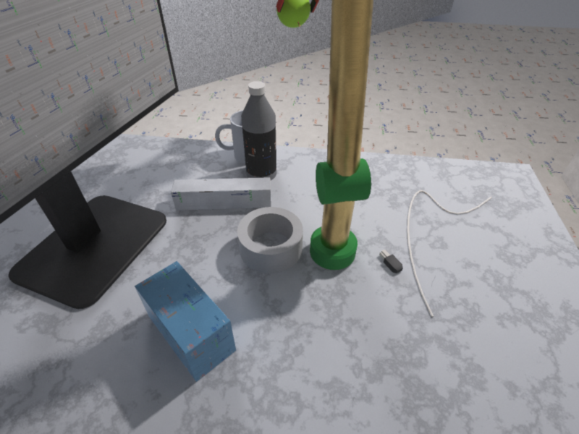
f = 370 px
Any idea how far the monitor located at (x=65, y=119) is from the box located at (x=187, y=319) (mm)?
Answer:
332 mm
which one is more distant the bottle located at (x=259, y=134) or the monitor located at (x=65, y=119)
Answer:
the bottle
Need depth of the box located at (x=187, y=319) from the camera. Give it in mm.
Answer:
459 mm
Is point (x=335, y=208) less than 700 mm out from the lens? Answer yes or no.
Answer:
yes
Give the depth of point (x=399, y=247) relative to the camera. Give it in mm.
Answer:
652 mm
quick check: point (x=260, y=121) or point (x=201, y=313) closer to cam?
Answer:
point (x=201, y=313)
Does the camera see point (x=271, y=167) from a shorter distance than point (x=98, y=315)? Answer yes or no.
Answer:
no
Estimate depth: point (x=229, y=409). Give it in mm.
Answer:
460 mm
